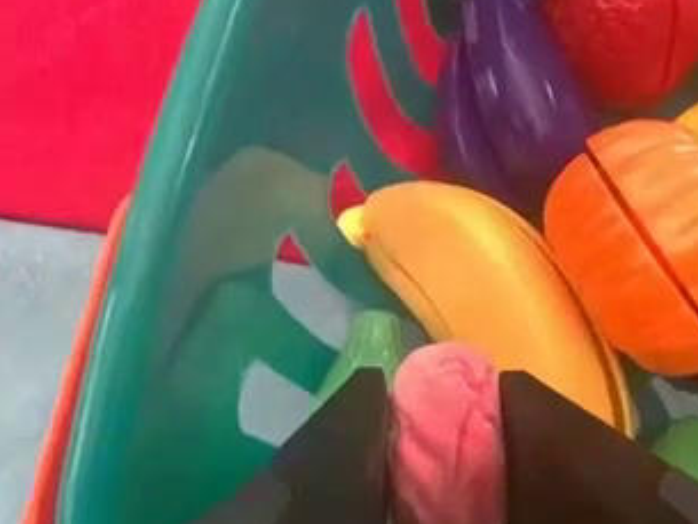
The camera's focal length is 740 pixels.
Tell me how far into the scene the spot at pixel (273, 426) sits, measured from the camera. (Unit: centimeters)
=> roughly 14.8 centimeters
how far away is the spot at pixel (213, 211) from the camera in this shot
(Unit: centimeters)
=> roughly 11.4 centimeters
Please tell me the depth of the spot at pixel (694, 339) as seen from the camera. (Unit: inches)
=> roughly 5.5 inches
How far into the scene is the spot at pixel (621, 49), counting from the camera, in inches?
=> roughly 7.0 inches
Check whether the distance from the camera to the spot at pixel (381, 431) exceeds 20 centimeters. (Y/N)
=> N
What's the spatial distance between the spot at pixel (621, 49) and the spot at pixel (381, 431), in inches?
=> roughly 5.3 inches
